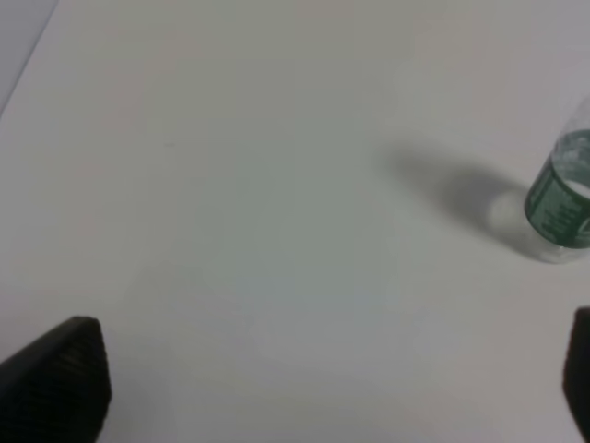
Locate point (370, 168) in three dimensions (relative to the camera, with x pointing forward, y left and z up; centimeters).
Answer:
(45.2, -5.6, 4.5)

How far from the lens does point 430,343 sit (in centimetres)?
36.4

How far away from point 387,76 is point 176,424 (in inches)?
13.61

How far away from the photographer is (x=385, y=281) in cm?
39.1

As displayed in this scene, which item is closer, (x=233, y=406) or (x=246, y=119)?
(x=233, y=406)

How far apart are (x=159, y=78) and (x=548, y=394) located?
40.6 cm

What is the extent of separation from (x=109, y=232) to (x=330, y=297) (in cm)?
16.9

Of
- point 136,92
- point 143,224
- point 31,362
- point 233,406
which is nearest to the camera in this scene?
point 31,362

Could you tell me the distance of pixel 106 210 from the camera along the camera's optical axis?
16.69 inches

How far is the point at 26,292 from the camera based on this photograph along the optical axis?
0.380 metres

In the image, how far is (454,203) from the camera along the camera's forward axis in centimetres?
43.1

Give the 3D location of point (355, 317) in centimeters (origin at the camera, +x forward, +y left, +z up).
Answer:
(37.4, -3.7, -6.2)

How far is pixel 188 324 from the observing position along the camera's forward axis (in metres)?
0.369

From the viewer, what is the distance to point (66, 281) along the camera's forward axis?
0.386m

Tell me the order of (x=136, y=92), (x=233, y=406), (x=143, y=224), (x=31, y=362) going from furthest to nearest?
1. (x=136, y=92)
2. (x=143, y=224)
3. (x=233, y=406)
4. (x=31, y=362)

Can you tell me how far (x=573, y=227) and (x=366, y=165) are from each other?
6.47 inches

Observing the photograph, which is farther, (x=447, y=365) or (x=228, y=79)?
(x=228, y=79)

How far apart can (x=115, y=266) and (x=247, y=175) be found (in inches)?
4.85

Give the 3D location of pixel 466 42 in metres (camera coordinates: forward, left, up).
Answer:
(0.535, -0.158, 0.172)

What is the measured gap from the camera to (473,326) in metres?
0.372

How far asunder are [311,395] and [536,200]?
190 mm

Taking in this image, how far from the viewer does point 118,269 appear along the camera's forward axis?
1.289 ft

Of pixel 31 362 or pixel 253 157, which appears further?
pixel 253 157
